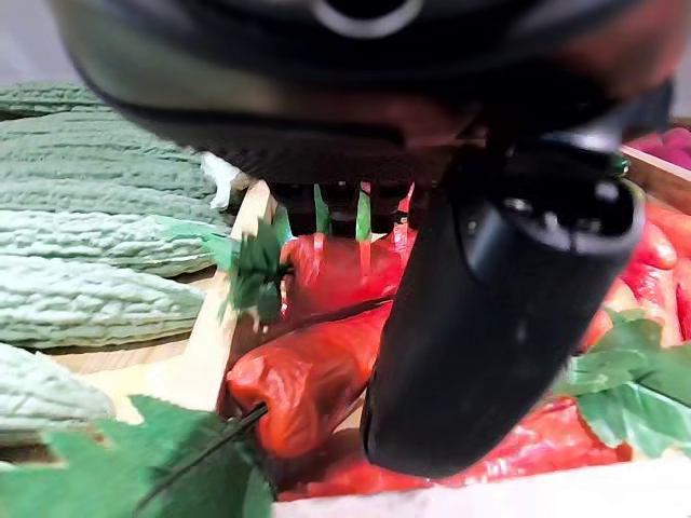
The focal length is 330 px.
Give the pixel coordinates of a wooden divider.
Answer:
(217, 324)

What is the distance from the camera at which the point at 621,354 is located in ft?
0.413

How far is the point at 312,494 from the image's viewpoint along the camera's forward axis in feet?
0.310

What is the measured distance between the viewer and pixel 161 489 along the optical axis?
2.63 inches

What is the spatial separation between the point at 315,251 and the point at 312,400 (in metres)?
0.065

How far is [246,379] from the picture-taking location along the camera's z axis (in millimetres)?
92

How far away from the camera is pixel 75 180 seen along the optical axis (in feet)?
0.777

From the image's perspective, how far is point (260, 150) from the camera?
0.209 ft

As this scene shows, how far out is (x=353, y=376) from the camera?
104 millimetres

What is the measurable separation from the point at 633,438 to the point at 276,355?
0.389ft

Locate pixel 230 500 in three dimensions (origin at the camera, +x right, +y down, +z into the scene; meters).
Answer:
(-0.030, 0.052, 0.074)

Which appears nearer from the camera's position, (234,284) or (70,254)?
(234,284)

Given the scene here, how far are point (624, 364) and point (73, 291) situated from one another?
0.769 ft

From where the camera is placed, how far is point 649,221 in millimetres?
206

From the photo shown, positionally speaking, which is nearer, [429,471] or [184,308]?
[429,471]

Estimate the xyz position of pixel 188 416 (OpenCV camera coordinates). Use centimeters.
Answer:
(-4.1, 3.4, 7.8)

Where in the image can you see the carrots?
(313,379)

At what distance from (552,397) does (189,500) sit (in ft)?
0.392
